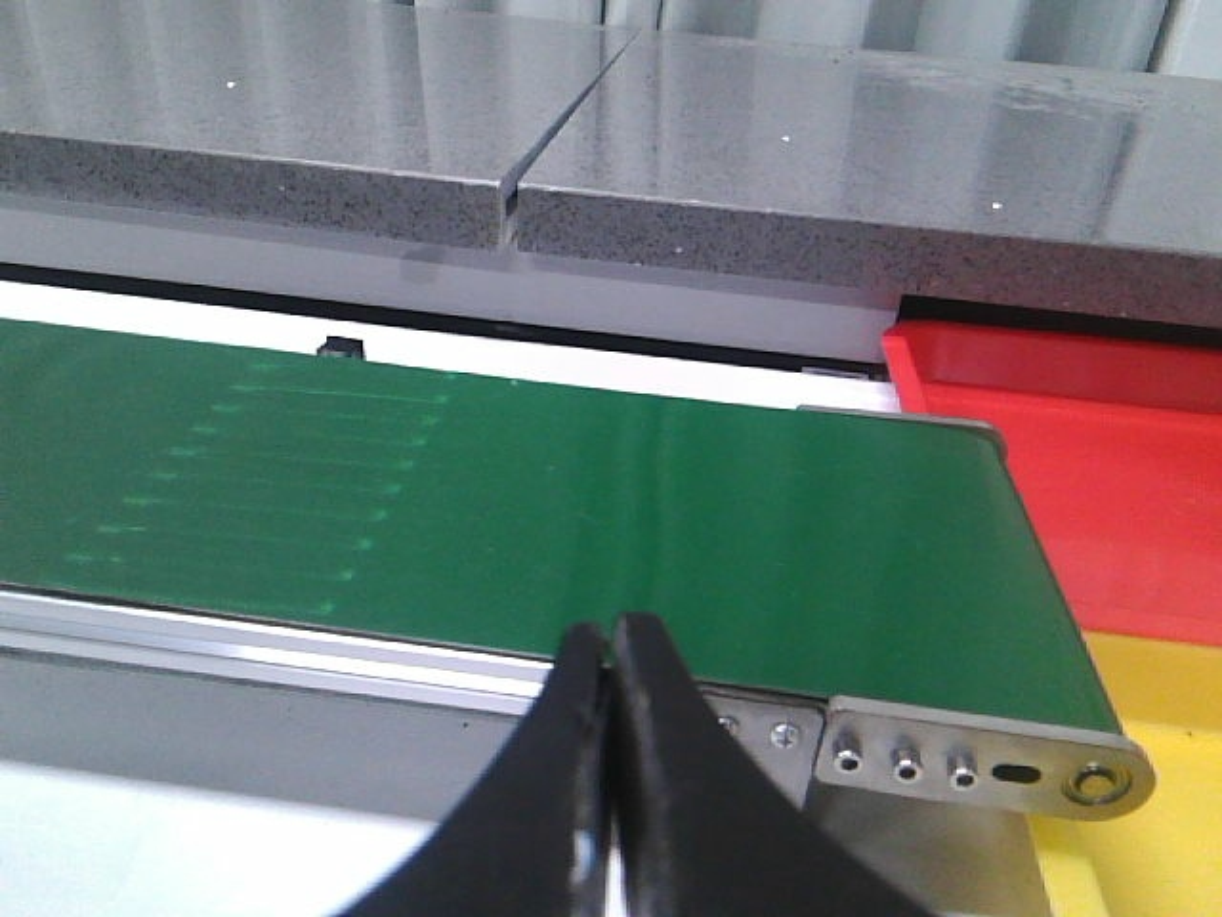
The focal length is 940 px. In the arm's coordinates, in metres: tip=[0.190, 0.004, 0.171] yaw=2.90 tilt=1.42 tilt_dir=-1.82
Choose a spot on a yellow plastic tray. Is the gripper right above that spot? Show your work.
Yellow plastic tray: pixel (1142, 864)
Going straight down, the gripper lands: below the image
Error right in the image ≈ 0.162 m
Error up in the image ≈ 0.100 m
Image right, in the arm's axes = (cos(yaw), sin(yaw)) = (cos(2.90), sin(2.90)) = (-0.971, 0.239)
Image up, in the arm's axes = (-sin(yaw), cos(yaw)) = (-0.239, -0.971)
Move = error right × image right + error up × image up = 0.162 × (-0.971, 0.239) + 0.100 × (-0.239, -0.971) = (-0.181, -0.058) m
Goal = tip + move = (0.190, 0.004) + (-0.181, -0.058) = (0.009, -0.054) m
Length of the move = √((-0.181)² + (-0.058)²) = 0.190 m
Lined up (within 0.02 m)? 0.190 ≥ 0.02, so no
